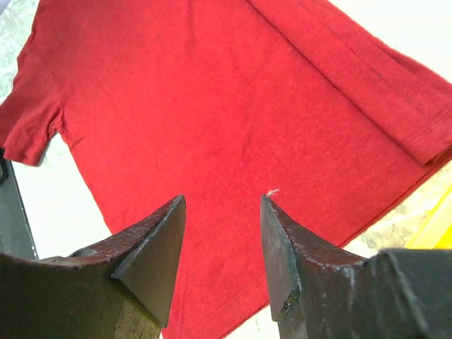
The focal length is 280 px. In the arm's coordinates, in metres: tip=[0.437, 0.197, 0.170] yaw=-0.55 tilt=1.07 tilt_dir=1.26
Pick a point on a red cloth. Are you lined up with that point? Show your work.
Red cloth: pixel (220, 102)
Spot straight below the gripper: (287, 205)
Offset right in the picture: about -0.076 m
Offset up in the picture: about 0.124 m
Picture right, in the arm's axes = (cos(yaw), sin(yaw)) = (cos(-0.55), sin(-0.55)) = (0.853, -0.523)
Picture up, in the arm's axes = (-sin(yaw), cos(yaw)) = (0.523, 0.853)
Move = offset right * picture right + offset up * picture up = -0.076 * (0.853, -0.523) + 0.124 * (0.523, 0.853) = (0.000, 0.146) m
Target = tip + move = (0.437, 0.197) + (0.000, 0.146) = (0.437, 0.343) m
Length of the move = sqrt(0.000^2 + 0.146^2) = 0.146 m
Lined up (within 0.02 m)? 0.146 >= 0.02, so no
